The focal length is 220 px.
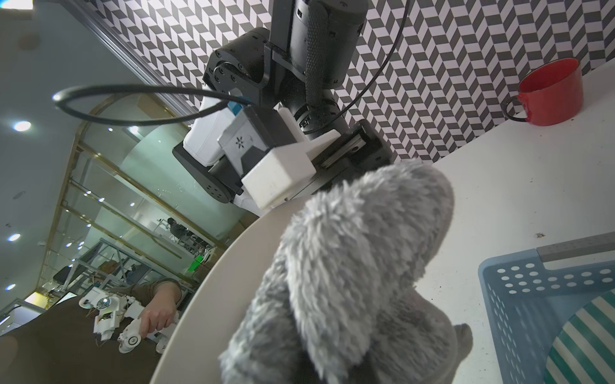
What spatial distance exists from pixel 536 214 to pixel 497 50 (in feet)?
1.230

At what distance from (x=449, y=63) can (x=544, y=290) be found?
19.24 inches

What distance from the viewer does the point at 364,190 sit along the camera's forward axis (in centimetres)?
6.3

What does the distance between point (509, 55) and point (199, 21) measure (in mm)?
767

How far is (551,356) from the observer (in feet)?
0.780

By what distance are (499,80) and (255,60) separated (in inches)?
24.30

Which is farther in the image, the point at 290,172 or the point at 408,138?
the point at 408,138

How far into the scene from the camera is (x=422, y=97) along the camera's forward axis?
0.588 m

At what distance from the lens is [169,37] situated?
61.2cm

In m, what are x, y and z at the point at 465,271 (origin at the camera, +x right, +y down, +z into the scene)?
(0.260, 0.120, 0.375)

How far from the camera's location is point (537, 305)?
28.0cm

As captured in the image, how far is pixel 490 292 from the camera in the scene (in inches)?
10.91

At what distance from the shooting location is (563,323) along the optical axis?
24.8 centimetres

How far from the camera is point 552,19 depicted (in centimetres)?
44.6

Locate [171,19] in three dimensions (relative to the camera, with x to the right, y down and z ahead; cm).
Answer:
(-39.2, -44.9, 58.1)

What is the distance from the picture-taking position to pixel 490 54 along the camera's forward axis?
1.645 feet

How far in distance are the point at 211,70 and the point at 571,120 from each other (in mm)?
647

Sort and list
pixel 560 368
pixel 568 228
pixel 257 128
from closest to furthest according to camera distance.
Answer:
pixel 257 128
pixel 560 368
pixel 568 228

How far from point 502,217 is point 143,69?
1009 millimetres

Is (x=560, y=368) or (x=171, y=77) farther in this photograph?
(x=171, y=77)

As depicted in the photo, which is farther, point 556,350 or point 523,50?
point 523,50

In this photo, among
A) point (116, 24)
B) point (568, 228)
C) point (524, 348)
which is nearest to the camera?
point (524, 348)

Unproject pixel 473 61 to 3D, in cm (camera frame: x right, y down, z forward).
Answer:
(37.6, -30.6, 51.5)
